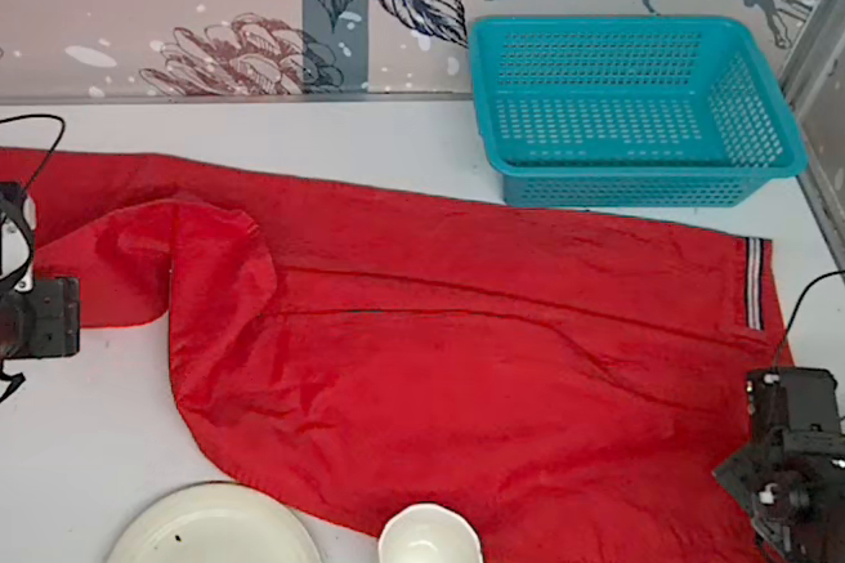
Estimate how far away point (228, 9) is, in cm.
120.8
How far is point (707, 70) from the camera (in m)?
1.20
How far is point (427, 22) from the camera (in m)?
1.22
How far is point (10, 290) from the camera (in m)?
0.74
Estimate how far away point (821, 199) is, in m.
1.19
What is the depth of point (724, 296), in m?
1.03
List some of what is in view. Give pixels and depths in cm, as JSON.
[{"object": "cream ceramic mug", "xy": [432, 557], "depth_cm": 81.7}, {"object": "teal plastic basket", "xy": [634, 108], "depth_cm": 124.0}]
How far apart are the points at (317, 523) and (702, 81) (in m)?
0.76
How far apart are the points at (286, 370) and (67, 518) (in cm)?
25.6
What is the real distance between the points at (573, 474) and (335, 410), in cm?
23.8
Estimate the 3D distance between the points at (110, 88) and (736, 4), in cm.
82.6
